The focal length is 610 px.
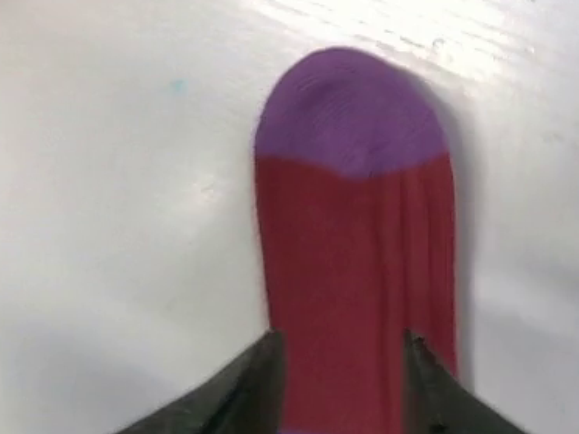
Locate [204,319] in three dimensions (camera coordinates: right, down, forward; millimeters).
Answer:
(-35, 43, 260)

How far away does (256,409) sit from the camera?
0.378 feet

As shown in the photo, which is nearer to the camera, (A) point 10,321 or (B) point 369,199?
(B) point 369,199

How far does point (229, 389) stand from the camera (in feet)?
0.346

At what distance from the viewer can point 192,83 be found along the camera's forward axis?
0.790 ft

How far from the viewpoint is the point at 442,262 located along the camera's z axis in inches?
8.32

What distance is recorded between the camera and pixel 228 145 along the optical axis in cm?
24.0

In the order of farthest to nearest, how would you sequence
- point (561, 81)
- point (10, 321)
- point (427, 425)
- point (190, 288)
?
point (10, 321) → point (190, 288) → point (561, 81) → point (427, 425)

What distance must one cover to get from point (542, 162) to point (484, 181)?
20mm

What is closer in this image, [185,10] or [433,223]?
[433,223]

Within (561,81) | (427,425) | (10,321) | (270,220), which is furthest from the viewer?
(10,321)

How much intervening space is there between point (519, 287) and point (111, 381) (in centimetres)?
18.8

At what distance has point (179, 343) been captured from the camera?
0.267 m

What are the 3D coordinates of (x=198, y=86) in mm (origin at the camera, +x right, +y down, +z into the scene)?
(-33, -48, 240)

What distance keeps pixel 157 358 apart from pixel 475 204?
0.154m

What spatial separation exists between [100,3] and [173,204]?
8.0 centimetres

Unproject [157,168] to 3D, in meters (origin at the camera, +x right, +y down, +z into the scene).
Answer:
(-0.052, -0.019, 0.254)

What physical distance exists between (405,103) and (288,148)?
4.5cm

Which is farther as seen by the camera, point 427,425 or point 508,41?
point 508,41

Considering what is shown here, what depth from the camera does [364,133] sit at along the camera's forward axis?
213mm

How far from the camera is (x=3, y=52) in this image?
0.272m

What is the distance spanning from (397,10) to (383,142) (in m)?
0.043

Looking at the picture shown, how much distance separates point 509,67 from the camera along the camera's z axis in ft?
0.638
